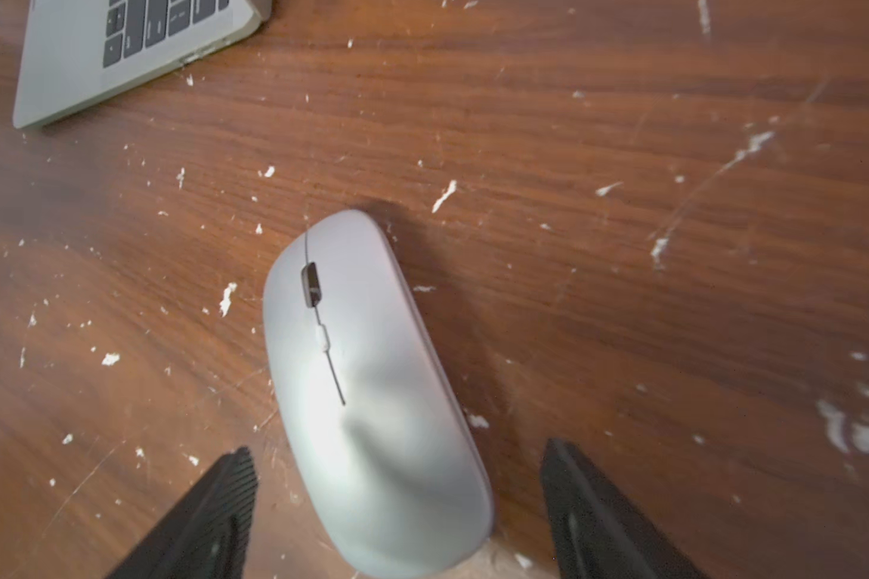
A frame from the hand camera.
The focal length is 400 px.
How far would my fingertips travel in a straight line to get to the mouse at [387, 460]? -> roughly 1.9cm
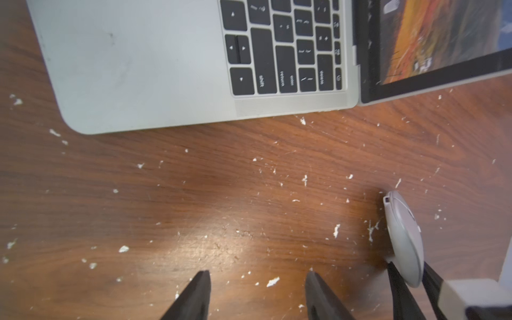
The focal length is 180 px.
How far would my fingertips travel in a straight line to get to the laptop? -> roughly 13.1cm
